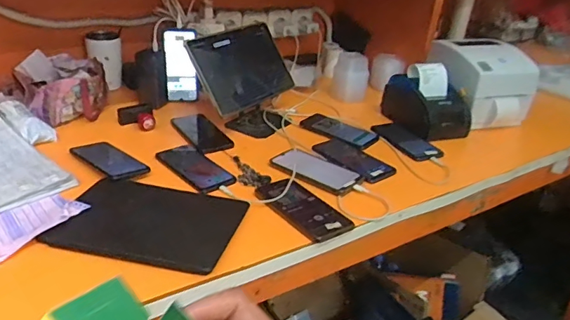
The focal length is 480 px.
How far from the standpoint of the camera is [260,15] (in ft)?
4.58

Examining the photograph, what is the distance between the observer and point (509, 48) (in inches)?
40.18

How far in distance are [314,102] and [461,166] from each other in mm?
382

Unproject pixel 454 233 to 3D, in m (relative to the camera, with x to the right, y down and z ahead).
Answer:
(0.573, 0.248, 1.621)

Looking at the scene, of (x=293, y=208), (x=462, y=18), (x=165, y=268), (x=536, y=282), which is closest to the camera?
(x=165, y=268)

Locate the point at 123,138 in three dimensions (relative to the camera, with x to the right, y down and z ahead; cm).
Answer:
(-33.7, -4.5, 99.9)

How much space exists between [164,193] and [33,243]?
0.21 meters

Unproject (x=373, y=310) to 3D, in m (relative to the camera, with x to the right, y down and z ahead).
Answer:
(0.218, 0.370, 1.180)

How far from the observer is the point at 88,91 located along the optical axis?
1001 millimetres

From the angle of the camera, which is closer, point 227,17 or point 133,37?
point 133,37

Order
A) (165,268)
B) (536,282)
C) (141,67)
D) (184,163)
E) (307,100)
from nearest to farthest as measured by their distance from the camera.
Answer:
(165,268)
(184,163)
(141,67)
(307,100)
(536,282)

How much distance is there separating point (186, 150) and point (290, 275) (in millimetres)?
363

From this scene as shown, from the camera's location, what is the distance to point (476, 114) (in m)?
1.03

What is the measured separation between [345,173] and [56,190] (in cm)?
48.4

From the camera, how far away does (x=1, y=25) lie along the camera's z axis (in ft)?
3.44

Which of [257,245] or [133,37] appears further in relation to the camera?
[133,37]

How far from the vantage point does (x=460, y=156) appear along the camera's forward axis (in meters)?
1.10

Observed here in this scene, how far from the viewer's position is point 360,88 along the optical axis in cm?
122.0

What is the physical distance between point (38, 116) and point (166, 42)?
1.078 feet

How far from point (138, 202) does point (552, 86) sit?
3.785 feet

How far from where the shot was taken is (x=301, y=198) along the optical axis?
0.79m

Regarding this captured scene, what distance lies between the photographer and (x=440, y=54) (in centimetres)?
110.9
